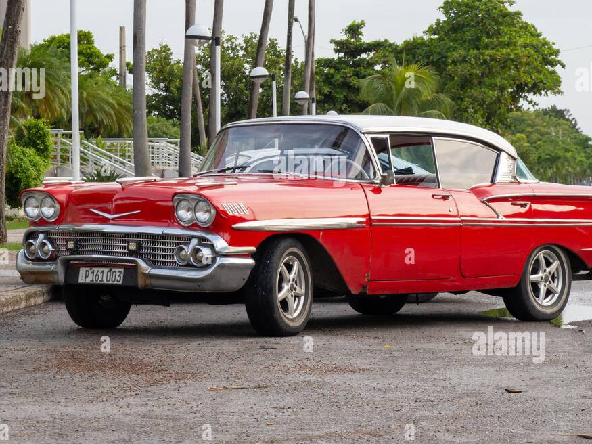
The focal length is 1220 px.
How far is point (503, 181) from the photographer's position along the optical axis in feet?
36.6

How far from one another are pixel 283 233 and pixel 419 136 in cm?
209

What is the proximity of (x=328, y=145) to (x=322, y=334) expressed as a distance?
1.56 meters

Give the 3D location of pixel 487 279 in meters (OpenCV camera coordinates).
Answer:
(1.66, 0.50, 10.52)

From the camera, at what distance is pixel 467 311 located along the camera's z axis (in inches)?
472

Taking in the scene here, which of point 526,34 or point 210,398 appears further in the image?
point 526,34

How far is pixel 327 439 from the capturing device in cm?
570

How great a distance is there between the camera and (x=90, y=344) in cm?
904

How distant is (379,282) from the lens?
31.9 feet

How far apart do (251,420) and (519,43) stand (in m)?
64.6

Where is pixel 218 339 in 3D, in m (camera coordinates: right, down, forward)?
(-0.59, 0.90, 9.38)

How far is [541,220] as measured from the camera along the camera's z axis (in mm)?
11001

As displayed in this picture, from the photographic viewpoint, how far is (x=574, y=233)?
11265 mm

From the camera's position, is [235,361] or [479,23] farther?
[479,23]

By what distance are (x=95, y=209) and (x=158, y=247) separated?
2.19 feet

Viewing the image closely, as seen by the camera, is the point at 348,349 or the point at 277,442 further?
the point at 348,349

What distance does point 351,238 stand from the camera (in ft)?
31.1

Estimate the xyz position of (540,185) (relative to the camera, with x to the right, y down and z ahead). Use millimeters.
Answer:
(2280, -344, 11331)

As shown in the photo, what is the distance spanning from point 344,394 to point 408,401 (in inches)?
16.3

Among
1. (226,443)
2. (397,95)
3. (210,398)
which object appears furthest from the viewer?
(397,95)

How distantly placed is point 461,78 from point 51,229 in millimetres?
59567

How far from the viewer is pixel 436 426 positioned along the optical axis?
605 cm

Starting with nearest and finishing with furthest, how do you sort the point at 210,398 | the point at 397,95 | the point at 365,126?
the point at 210,398 < the point at 365,126 < the point at 397,95
